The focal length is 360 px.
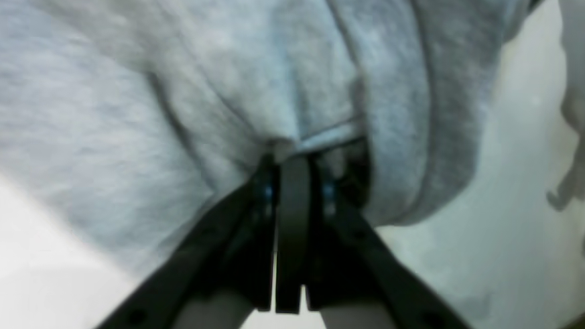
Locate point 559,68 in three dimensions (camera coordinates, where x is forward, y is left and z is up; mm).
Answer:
(250, -181, 65)

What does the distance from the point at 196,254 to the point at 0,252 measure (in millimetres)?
119

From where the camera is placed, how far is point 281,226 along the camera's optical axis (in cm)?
9.4

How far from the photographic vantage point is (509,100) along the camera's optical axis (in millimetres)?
237

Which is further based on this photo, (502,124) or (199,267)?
(502,124)

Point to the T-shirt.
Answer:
(234,65)

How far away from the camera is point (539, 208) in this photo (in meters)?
0.245

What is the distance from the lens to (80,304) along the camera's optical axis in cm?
15.2

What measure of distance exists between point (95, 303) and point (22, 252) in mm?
36

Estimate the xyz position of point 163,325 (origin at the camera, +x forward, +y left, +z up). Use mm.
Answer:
(58, 21, -27)

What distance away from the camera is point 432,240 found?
21.8 cm

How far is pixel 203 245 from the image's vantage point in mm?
80

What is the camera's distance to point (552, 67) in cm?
24.8

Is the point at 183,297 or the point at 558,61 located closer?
the point at 183,297

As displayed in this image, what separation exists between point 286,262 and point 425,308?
41 mm

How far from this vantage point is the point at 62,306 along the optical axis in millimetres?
150

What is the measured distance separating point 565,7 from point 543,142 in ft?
0.299

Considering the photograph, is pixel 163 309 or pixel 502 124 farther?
pixel 502 124
